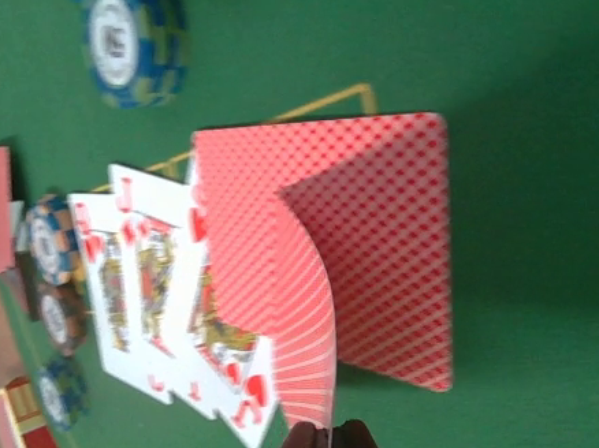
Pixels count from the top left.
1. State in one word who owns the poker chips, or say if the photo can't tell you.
Unknown
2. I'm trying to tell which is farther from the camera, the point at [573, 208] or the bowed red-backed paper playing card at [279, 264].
bowed red-backed paper playing card
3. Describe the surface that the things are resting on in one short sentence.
They are on a green surface with yellow lines, like a card table.
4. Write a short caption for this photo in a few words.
Gripper bending a red-backed playing card
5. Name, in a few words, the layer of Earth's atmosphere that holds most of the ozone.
The stratosphere
